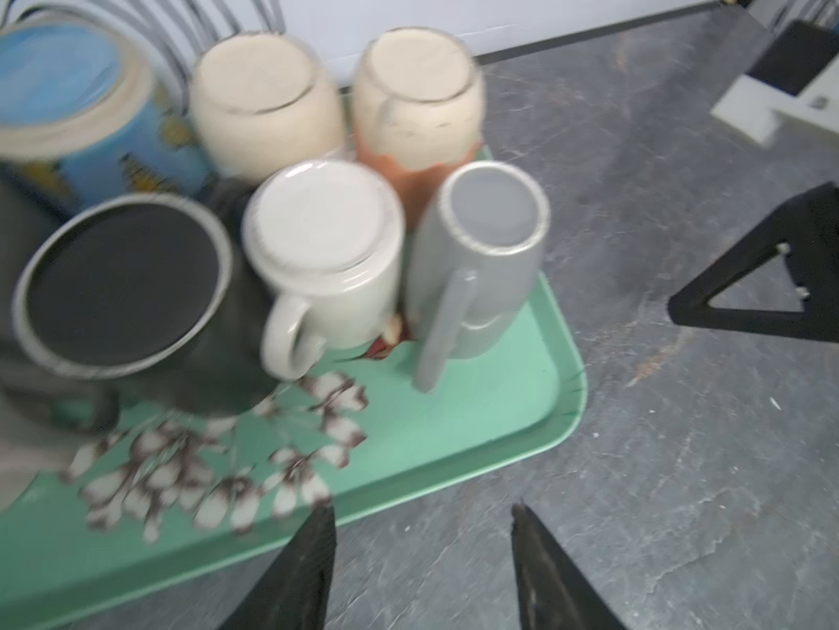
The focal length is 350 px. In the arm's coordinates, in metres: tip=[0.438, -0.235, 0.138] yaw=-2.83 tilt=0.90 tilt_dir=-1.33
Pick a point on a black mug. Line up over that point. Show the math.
Black mug: at (139, 305)
Going straight down, the gripper lands at: (407, 503)
Offset right in the picture ≈ -0.112 m
Offset up in the picture ≈ 0.071 m
Picture right, in the arm's axes = (cos(yaw), sin(yaw)) = (cos(-2.83), sin(-2.83)) = (-0.952, -0.307)
Picture up, in the arm's axes = (-sin(yaw), cos(yaw)) = (0.307, -0.952)
Move = offset right · picture right + offset up · picture up = -0.112 · (-0.952, -0.307) + 0.071 · (0.307, -0.952) = (0.128, -0.033) m
Target = tip + move = (0.438, -0.235) + (0.128, -0.033) = (0.566, -0.268) m
Length of the move = √(0.128² + (-0.033)²) = 0.132 m
Lined up before moving (within 0.02 m)? 0.132 ≥ 0.02, so no
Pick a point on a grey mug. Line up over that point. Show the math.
Grey mug: at (485, 226)
Going straight down, the gripper lands at: (407, 503)
Offset right in the picture ≈ 0.031 m
Offset up in the picture ≈ 0.111 m
Picture right, in the arm's axes = (cos(yaw), sin(yaw)) = (cos(-2.83), sin(-2.83)) = (-0.952, -0.307)
Picture up, in the arm's axes = (-sin(yaw), cos(yaw)) = (0.307, -0.952)
Move = offset right · picture right + offset up · picture up = 0.031 · (-0.952, -0.307) + 0.111 · (0.307, -0.952) = (0.005, -0.115) m
Target = tip + move = (0.438, -0.235) + (0.005, -0.115) = (0.443, -0.350) m
Length of the move = √(0.005² + (-0.115)²) = 0.115 m
Lined up before moving (within 0.02 m)? 0.115 ≥ 0.02, so no
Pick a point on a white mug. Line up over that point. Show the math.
White mug: at (324, 215)
Going straight down, the gripper lands at: (407, 503)
Offset right in the picture ≈ -0.047 m
Offset up in the picture ≈ 0.128 m
Picture right, in the arm's axes = (cos(yaw), sin(yaw)) = (cos(-2.83), sin(-2.83)) = (-0.952, -0.307)
Picture up, in the arm's axes = (-sin(yaw), cos(yaw)) = (0.307, -0.952)
Move = offset right · picture right + offset up · picture up = -0.047 · (-0.952, -0.307) + 0.128 · (0.307, -0.952) = (0.084, -0.107) m
Target = tip + move = (0.438, -0.235) + (0.084, -0.107) = (0.522, -0.342) m
Length of the move = √(0.084² + (-0.107)²) = 0.136 m
Lined up before moving (within 0.02 m)? 0.136 ≥ 0.02, so no
